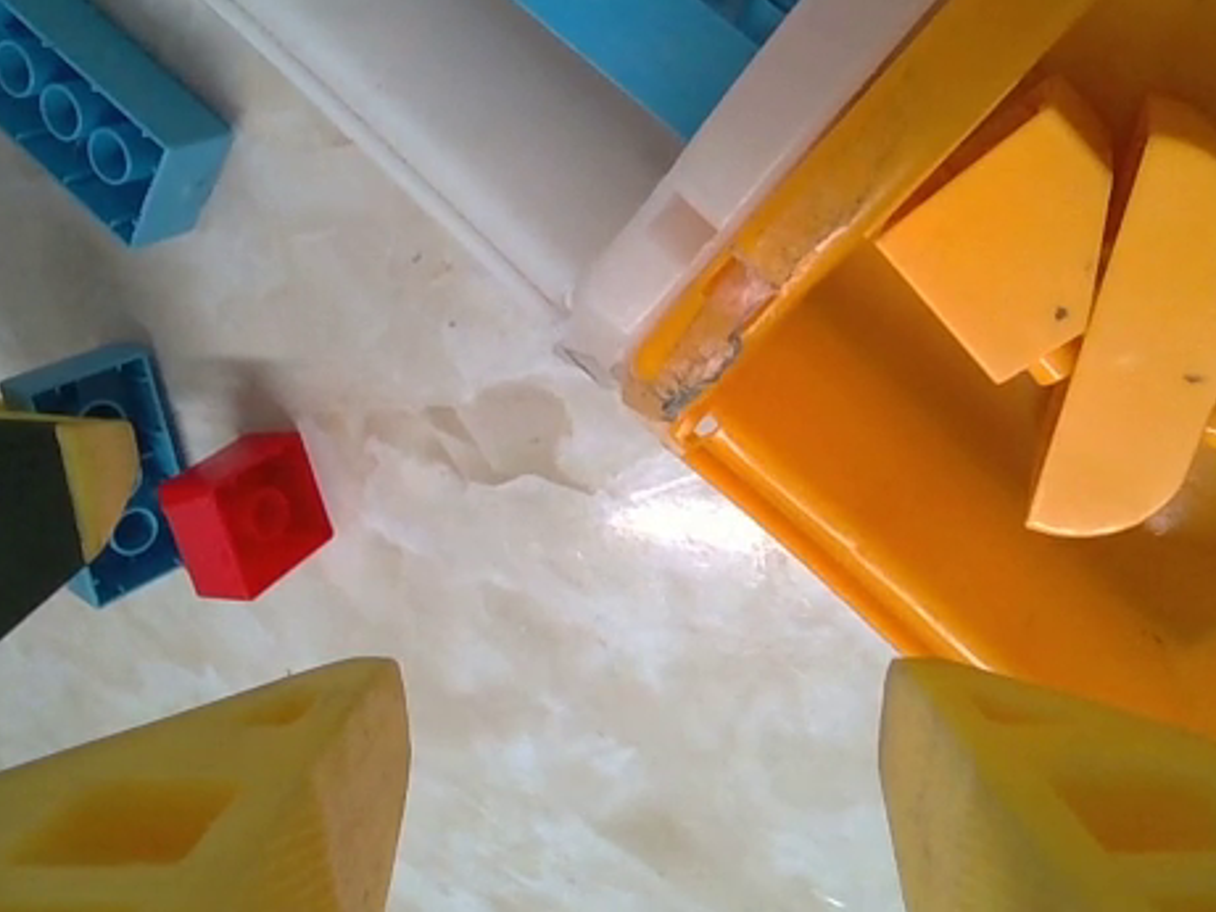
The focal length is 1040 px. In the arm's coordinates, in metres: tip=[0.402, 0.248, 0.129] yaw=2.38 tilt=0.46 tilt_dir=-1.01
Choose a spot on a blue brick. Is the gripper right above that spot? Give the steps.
Blue brick: pixel (114, 383)
Going straight down, the gripper lands at: (908, 322)
Gap right in the image ≈ -0.205 m
Gap up in the image ≈ -0.045 m
Image right, in the arm's axes = (cos(yaw), sin(yaw)) = (cos(2.38), sin(2.38)) = (-0.724, 0.690)
Image up, in the arm's axes = (-sin(yaw), cos(yaw)) = (-0.690, -0.724)
Move = gap right * image right + gap up * image up = -0.205 * (-0.724, 0.690) + (-0.045) * (-0.690, -0.724) = (0.179, -0.109) m
Goal = tip + move = (0.402, 0.248) + (0.179, -0.109) = (0.581, 0.139) m
Distance to move = sqrt(0.179^2 + (-0.109)^2) = 0.210 m
Lined up (within 0.02 m)? 0.210 >= 0.02, so no
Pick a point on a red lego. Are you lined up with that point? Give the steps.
Red lego: pixel (249, 515)
Going straight down, the gripper lands at: (908, 322)
Gap right in the image ≈ -0.151 m
Gap up in the image ≈ -0.066 m
Image right, in the arm's axes = (cos(yaw), sin(yaw)) = (cos(2.38), sin(2.38)) = (-0.724, 0.690)
Image up, in the arm's axes = (-sin(yaw), cos(yaw)) = (-0.690, -0.724)
Move = gap right * image right + gap up * image up = -0.151 * (-0.724, 0.690) + (-0.066) * (-0.690, -0.724) = (0.155, -0.056) m
Goal = tip + move = (0.402, 0.248) + (0.155, -0.056) = (0.557, 0.192) m
Distance to move = sqrt(0.155^2 + (-0.056)^2) = 0.165 m
Lined up (within 0.02 m)? 0.165 >= 0.02, so no
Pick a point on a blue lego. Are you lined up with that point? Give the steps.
Blue lego: pixel (48, 69)
Going straight down, the gripper lands at: (908, 322)
Gap right in the image ≈ -0.192 m
Gap up in the image ≈ 0.039 m
Image right, in the arm's axes = (cos(yaw), sin(yaw)) = (cos(2.38), sin(2.38)) = (-0.724, 0.690)
Image up, in the arm's axes = (-sin(yaw), cos(yaw)) = (-0.690, -0.724)
Move = gap right * image right + gap up * image up = -0.192 * (-0.724, 0.690) + 0.039 * (-0.690, -0.724) = (0.112, -0.161) m
Goal = tip + move = (0.402, 0.248) + (0.112, -0.161) = (0.514, 0.087) m
Distance to move = sqrt(0.112^2 + (-0.161)^2) = 0.196 m
Lined up (within 0.02 m)? 0.196 >= 0.02, so no
